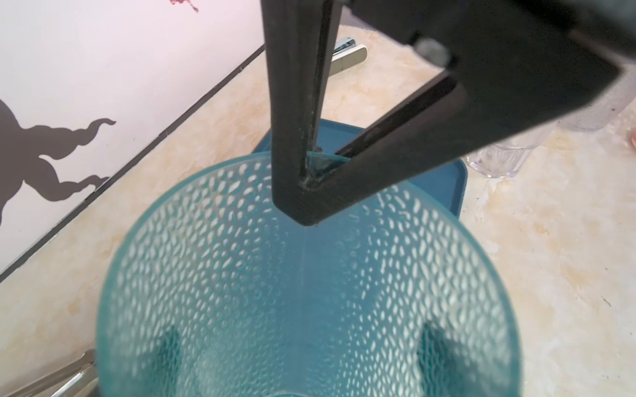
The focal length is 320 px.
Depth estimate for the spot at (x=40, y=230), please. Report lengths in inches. About 17.1 inches from the camera.
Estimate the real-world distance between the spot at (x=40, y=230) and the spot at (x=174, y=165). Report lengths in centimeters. 20.3 centimeters
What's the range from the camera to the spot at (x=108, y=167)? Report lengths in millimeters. The camera is 485 millimeters from the spot at (x=108, y=167).
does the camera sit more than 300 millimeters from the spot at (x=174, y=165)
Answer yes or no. Yes
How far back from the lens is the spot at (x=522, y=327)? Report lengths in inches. Roughly 12.2 inches.
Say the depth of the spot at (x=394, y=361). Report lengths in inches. About 4.0 inches.
